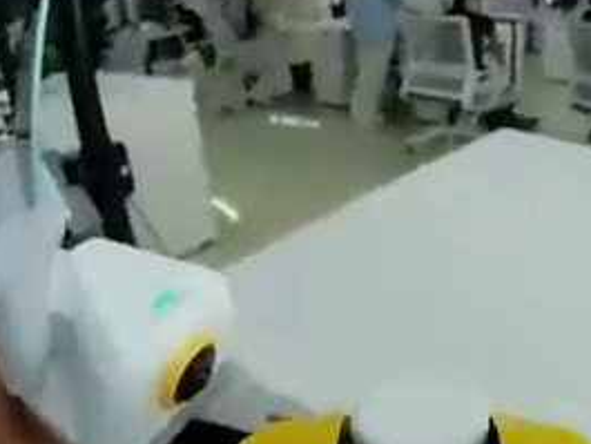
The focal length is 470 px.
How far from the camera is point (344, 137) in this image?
3.450 meters

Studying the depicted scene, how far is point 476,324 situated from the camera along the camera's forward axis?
1.323ft

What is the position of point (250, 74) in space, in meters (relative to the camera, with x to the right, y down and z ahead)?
(-0.497, -1.487, 4.690)

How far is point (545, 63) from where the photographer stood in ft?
11.233

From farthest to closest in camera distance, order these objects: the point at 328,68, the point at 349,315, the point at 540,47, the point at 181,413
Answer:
1. the point at 328,68
2. the point at 540,47
3. the point at 349,315
4. the point at 181,413

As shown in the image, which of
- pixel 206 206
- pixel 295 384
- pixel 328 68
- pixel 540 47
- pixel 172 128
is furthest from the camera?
pixel 328 68

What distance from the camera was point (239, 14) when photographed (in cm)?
481.6

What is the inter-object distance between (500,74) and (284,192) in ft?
5.453

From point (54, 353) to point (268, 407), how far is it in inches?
3.75

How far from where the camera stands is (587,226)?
52.2 cm

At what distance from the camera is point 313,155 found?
10.395ft

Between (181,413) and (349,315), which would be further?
(349,315)

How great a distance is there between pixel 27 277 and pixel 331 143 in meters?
3.305

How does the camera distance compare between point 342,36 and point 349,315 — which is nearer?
point 349,315

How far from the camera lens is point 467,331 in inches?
15.70

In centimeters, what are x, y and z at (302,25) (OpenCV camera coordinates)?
(0.4, -191.5, 438.3)

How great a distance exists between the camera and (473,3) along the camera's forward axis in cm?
251.8

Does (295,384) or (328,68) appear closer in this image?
(295,384)

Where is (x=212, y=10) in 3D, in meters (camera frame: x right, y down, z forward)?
(-0.986, -2.246, 4.729)

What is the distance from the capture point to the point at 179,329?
0.407ft

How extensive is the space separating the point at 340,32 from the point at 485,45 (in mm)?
1602

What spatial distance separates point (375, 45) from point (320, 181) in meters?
1.254

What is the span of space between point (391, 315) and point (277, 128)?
357.8 centimetres
